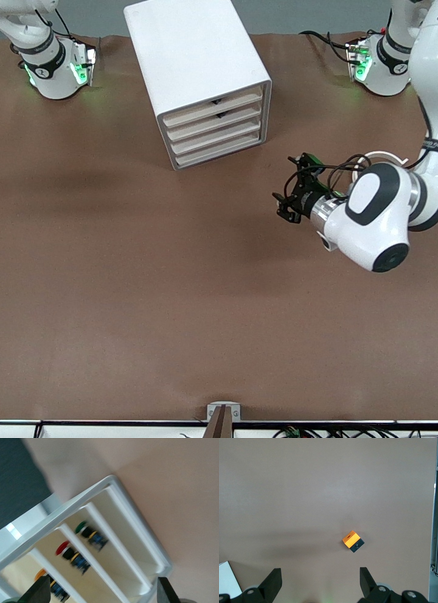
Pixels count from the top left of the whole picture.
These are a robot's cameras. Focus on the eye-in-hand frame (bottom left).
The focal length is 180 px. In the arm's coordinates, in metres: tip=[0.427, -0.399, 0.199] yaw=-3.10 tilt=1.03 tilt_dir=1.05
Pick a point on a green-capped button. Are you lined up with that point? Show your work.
Green-capped button: at (82, 527)
Going straight down, the gripper lands at: (201, 474)
Gap right in the image: about -0.184 m
Gap up in the image: about -0.188 m
Image right, in the arm's axes = (cos(yaw), sin(yaw)) = (cos(-3.10), sin(-3.10)) = (-0.999, -0.042)
Image up, in the arm's axes = (-sin(yaw), cos(yaw)) = (0.042, -0.999)
Move = gap right * image right + gap up * image up = -0.184 * (-0.999, -0.042) + (-0.188) * (0.042, -0.999) = (0.176, 0.196) m
Target = tip + move = (0.427, -0.399) + (0.176, 0.196) = (0.603, -0.203) m
Distance to move = sqrt(0.176^2 + 0.196^2) = 0.263 m
Lined up (within 0.02 m)? 0.263 >= 0.02, so no
